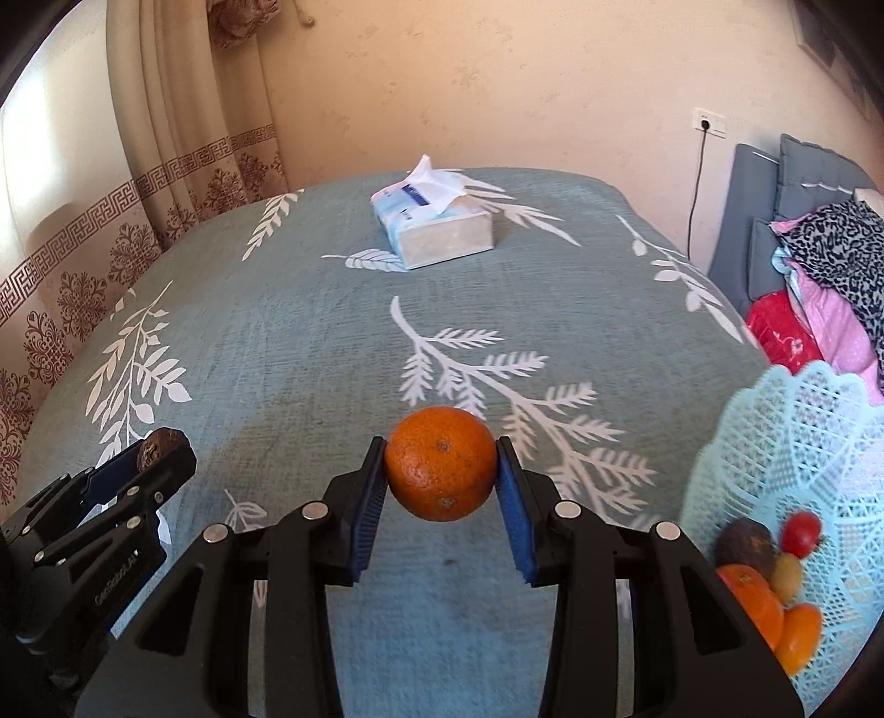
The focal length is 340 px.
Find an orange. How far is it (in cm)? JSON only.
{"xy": [440, 457], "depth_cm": 10.1}
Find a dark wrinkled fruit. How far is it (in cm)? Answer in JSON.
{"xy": [164, 439], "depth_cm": 13.5}
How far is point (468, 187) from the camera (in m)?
0.43
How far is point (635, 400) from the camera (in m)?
0.19
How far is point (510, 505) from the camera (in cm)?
8.9
